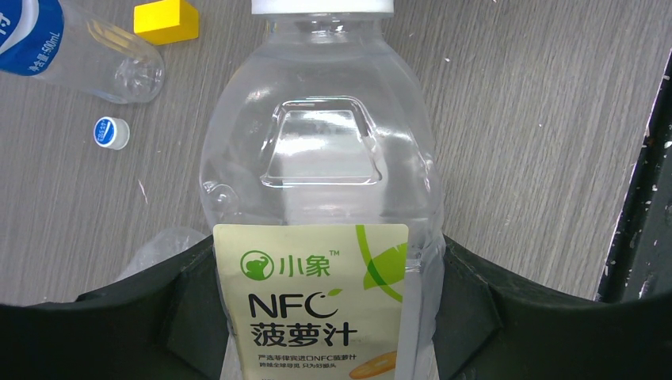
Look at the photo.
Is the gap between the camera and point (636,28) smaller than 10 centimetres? nope
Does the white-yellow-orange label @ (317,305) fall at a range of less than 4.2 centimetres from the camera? nope
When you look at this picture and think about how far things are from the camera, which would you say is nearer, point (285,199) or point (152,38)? point (285,199)
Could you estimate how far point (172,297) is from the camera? 8.1 centimetres
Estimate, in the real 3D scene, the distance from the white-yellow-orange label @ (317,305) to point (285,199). 3.2 centimetres
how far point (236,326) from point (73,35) 25.2 centimetres
